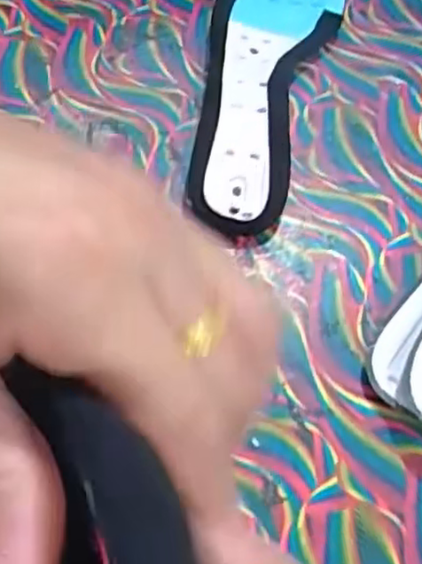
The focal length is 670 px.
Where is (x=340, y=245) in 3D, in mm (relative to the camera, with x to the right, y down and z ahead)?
(64, -18, 335)

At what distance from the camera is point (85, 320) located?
119 mm

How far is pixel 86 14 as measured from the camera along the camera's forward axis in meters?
0.406

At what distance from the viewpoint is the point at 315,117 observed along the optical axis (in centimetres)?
37.9

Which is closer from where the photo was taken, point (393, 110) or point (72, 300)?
point (72, 300)

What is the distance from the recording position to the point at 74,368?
12.2cm

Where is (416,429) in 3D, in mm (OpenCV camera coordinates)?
(86, 62, 291)

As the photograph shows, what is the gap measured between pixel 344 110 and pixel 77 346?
0.302 meters

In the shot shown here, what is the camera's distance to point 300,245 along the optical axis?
333 millimetres

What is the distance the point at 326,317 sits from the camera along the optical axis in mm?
316

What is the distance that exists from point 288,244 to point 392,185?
0.070 metres

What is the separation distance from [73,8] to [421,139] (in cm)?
22.4

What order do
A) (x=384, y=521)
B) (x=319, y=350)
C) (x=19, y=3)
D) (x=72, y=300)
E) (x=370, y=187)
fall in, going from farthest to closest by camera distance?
(x=19, y=3) → (x=370, y=187) → (x=319, y=350) → (x=384, y=521) → (x=72, y=300)

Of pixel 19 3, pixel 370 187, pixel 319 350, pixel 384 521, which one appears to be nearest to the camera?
pixel 384 521

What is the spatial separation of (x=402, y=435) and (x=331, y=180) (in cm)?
13.5

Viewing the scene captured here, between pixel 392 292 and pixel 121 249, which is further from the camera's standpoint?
pixel 392 292

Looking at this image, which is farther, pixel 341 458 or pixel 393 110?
pixel 393 110

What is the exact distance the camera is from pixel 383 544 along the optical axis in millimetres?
270

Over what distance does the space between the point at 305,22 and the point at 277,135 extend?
0.100 metres

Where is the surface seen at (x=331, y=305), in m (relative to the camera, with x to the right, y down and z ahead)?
(0.056, 0.011, 0.319)

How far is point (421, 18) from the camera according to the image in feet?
1.405

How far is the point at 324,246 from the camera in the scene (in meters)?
0.334

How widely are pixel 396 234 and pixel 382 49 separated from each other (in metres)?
0.140
